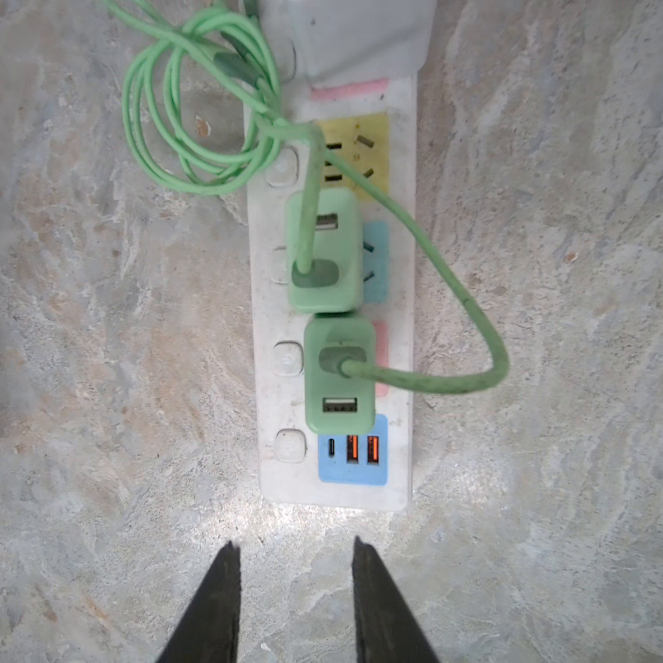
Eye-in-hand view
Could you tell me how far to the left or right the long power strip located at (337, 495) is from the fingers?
Right by 1.9cm
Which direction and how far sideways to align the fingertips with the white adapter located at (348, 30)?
Right by 1.6cm
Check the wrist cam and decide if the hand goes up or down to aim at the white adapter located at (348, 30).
Up
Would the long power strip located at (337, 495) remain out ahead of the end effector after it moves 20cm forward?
Nope
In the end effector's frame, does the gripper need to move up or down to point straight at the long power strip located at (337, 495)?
Down
